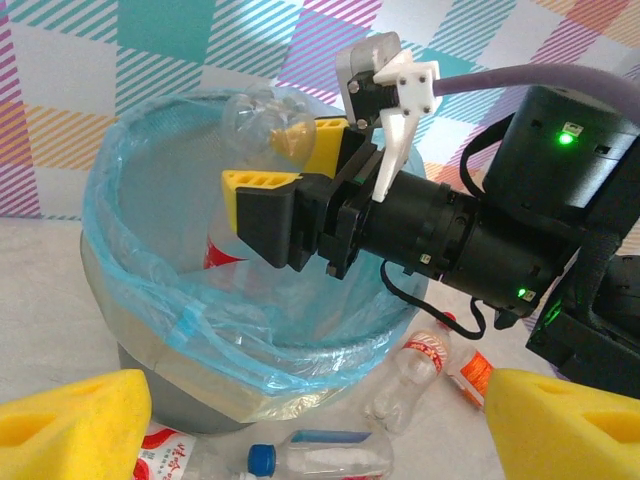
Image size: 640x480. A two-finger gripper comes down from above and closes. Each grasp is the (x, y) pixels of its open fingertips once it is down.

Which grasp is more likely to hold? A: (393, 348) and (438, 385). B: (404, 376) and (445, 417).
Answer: A

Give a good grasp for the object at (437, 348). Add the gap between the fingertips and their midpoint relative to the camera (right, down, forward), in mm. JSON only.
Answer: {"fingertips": [[395, 347], [435, 387]], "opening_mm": 76, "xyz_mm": [145, 181, 563]}

